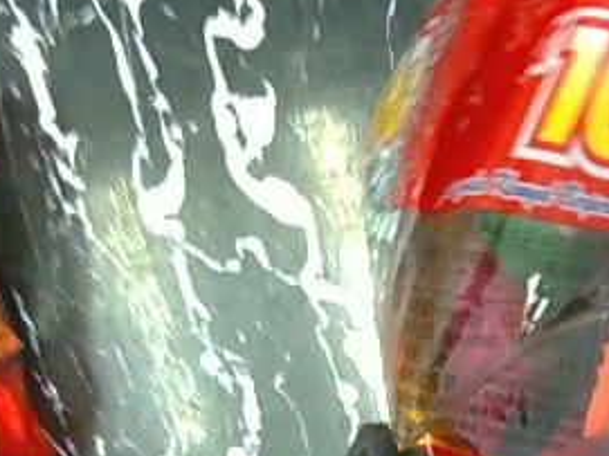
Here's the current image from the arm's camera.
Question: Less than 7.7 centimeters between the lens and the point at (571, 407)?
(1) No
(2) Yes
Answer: 1

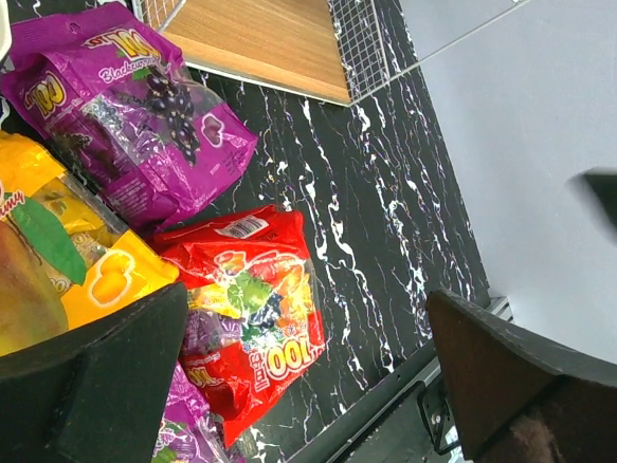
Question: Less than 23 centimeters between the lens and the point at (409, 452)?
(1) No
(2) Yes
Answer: 1

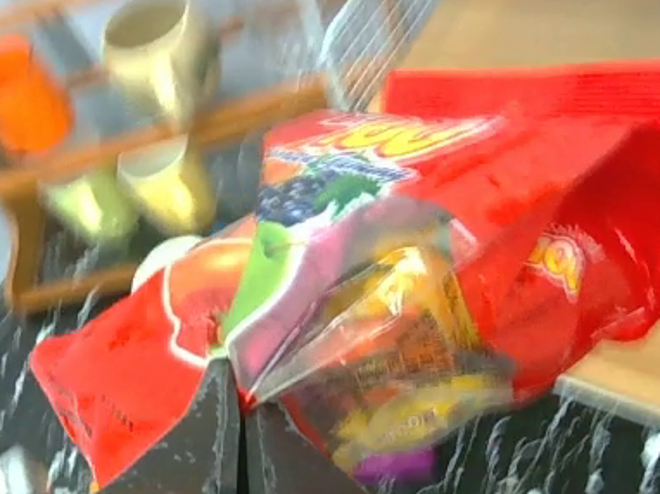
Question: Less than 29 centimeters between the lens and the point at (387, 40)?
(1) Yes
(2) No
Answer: 2

